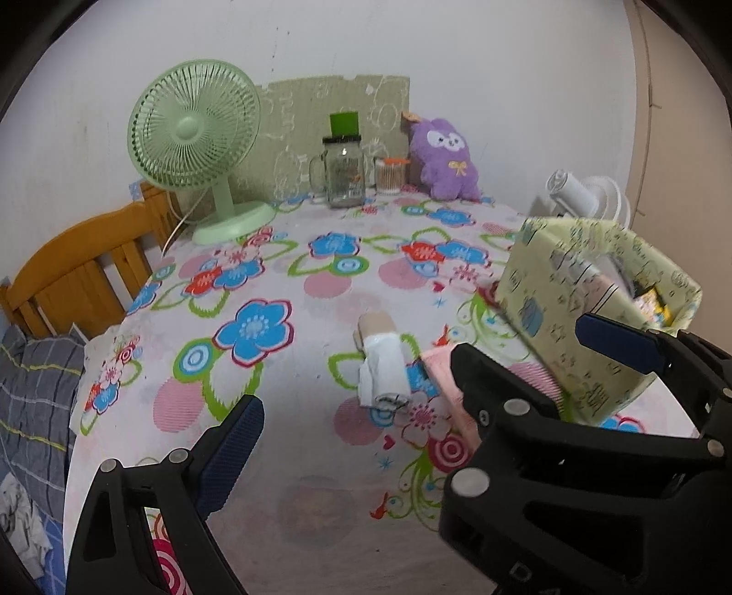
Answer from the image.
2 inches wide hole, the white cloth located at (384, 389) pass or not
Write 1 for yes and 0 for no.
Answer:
1
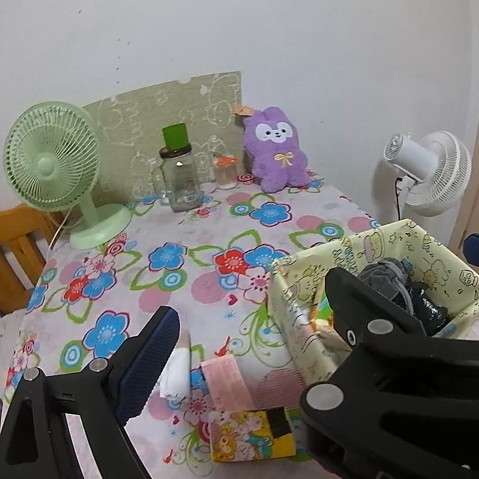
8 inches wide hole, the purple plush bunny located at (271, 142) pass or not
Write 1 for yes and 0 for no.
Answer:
1
